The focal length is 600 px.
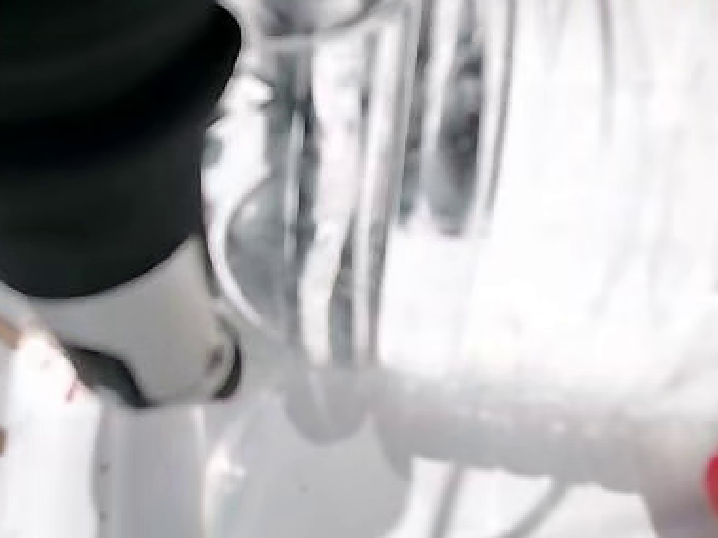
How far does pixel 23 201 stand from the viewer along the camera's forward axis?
57mm

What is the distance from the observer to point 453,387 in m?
0.096

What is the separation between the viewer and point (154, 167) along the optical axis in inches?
2.62

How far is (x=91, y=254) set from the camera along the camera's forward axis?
0.221 ft

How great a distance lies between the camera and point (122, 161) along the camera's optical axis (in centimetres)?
6.2

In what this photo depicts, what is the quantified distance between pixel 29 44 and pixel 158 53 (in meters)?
0.012

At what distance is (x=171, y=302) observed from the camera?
0.278 feet

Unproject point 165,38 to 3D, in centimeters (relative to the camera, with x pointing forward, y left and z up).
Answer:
(5.5, 1.9, 2.2)

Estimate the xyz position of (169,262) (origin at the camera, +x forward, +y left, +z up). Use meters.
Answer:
(0.078, 0.025, 0.001)

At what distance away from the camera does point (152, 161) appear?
0.065 meters

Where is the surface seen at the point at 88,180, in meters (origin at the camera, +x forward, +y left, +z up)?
(0.060, 0.028, 0.009)

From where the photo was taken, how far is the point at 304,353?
9.4cm

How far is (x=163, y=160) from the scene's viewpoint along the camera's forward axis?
0.219 feet
